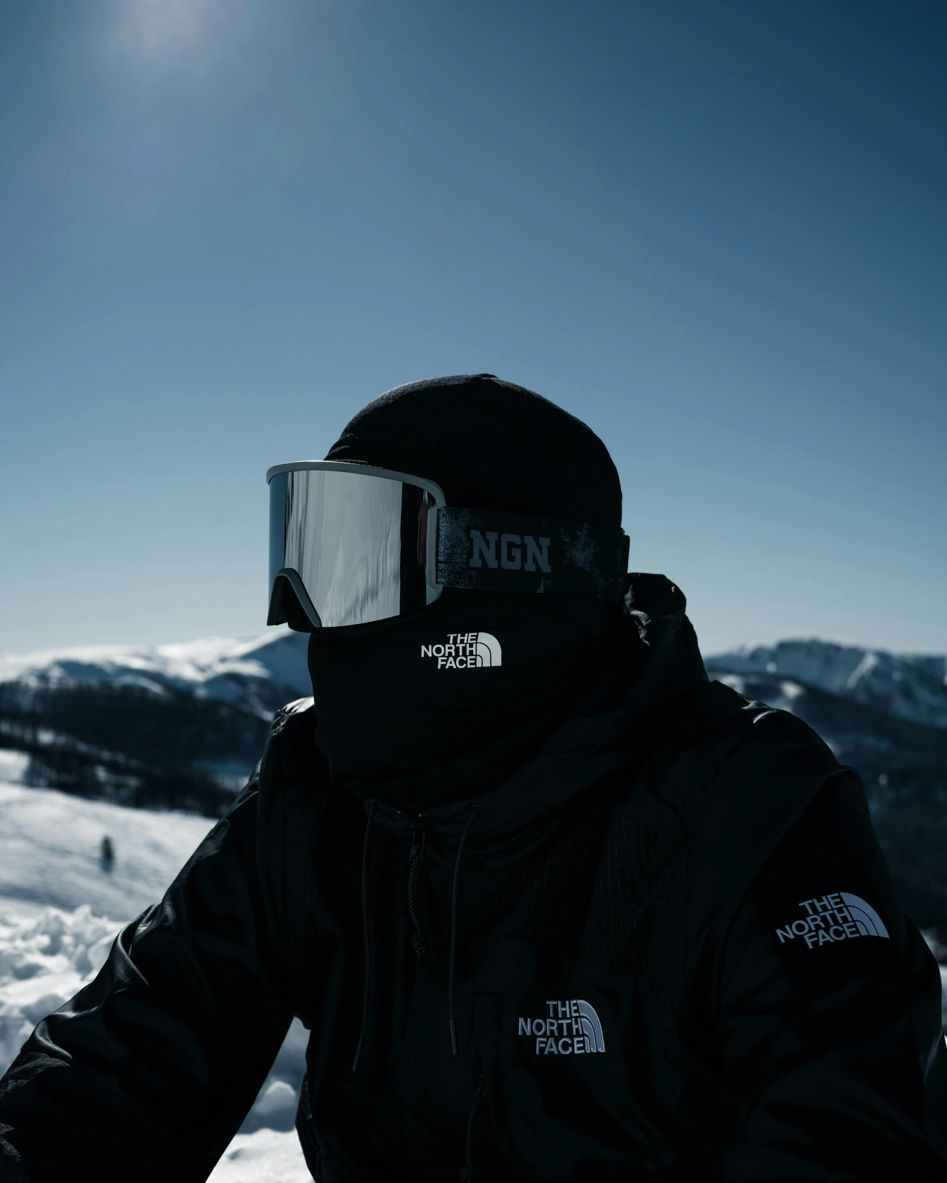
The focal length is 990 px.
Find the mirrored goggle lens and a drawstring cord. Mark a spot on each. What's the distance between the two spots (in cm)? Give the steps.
Mirrored goggle lens: pixel (346, 547), depth ~ 68.6 cm
Drawstring cord: pixel (363, 938), depth ~ 67.2 cm
Difference in the image plane ~ 26.8 cm
Depth difference = 68.6 - 67.2 = 1.4 cm
Straight-line distance = sqrt(difference in the image plane**2 + depth difference**2) = sqrt(26.8**2 + 1.4**2) = 26.8 cm
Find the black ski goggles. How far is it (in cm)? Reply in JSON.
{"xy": [412, 549], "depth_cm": 66.6}
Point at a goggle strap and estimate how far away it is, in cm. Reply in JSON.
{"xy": [530, 554], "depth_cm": 65.6}
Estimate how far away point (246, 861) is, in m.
0.724
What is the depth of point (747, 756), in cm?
55.1
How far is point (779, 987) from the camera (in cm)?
49.1
